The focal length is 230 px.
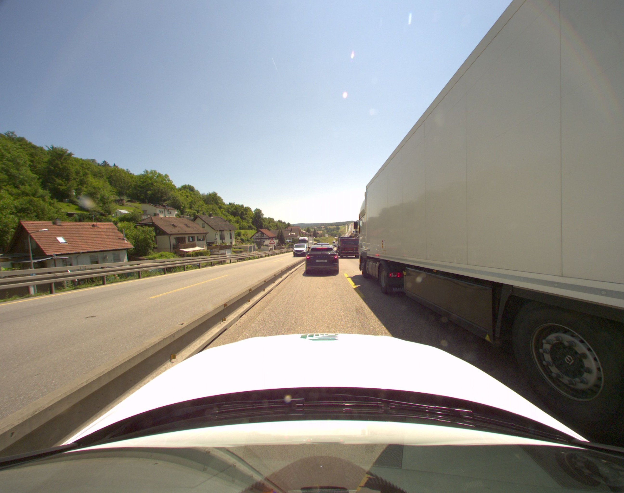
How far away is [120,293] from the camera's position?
8.14 meters

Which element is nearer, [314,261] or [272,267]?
[314,261]

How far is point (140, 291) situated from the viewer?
329 inches

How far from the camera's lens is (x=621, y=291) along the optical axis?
1506 millimetres

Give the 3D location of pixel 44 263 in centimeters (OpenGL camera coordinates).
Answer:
(-3591, -242, -3081)

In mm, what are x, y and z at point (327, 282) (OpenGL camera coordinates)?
(478, -1542, -9846)

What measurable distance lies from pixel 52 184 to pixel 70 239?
52.2m

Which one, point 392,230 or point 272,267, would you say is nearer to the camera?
point 392,230

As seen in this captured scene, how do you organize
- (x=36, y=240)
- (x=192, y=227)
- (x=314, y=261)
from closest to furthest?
(x=314, y=261)
(x=36, y=240)
(x=192, y=227)

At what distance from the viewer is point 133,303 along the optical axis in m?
6.51

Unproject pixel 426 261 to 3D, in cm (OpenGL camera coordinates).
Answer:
(203, -29, -431)

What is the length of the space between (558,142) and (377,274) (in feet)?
21.9

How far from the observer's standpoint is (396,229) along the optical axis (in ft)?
19.4

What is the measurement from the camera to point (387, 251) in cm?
676

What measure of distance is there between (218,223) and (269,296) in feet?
257

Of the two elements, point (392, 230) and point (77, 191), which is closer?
point (392, 230)

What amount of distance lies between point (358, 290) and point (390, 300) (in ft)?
4.96

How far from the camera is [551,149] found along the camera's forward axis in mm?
1976

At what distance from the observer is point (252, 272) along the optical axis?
14.2m

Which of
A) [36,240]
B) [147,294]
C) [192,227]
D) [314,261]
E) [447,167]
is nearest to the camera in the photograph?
[447,167]

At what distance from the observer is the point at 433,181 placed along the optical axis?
13.1 feet

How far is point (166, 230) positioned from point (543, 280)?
180 ft

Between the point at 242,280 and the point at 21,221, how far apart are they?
155 ft
